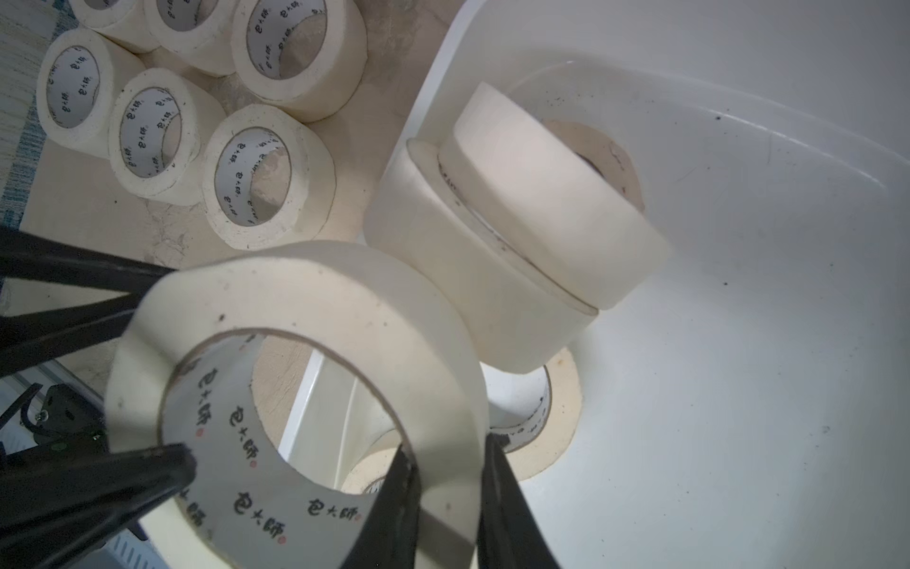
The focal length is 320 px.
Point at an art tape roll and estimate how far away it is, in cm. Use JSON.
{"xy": [538, 194], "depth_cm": 11.7}
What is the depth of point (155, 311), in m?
0.08
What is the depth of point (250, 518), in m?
0.11
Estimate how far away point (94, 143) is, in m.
0.34
